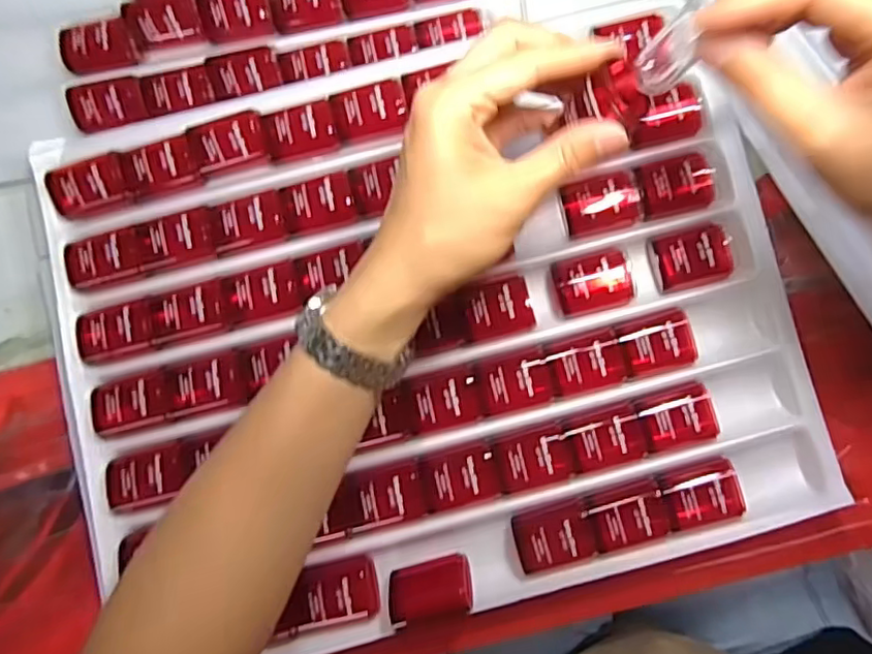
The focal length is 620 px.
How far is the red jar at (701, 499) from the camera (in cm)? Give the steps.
Edges: (665, 509), (740, 484)
True size ~ 4.3 cm
Apparent size = sqrt((740 - 665)**2 + (509 - 484)**2) = 79 px
Depth = focal length * true size / apparent size = 620 * 4.3 / 79 = 33.7 cm
